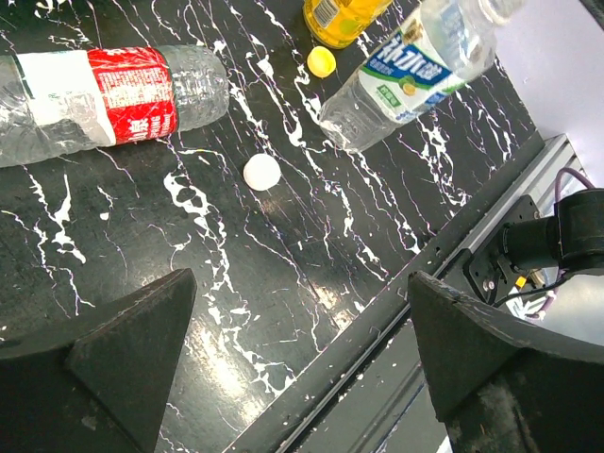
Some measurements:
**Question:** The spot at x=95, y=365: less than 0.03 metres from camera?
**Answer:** no

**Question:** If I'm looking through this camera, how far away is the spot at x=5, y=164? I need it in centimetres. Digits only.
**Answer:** 22.3

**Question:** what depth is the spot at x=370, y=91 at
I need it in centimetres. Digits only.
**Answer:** 30.8

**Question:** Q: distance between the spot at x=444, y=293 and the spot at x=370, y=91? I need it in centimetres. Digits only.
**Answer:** 23.9

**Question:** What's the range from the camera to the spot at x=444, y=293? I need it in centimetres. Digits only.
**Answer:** 11.1

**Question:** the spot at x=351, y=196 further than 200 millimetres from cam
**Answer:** yes

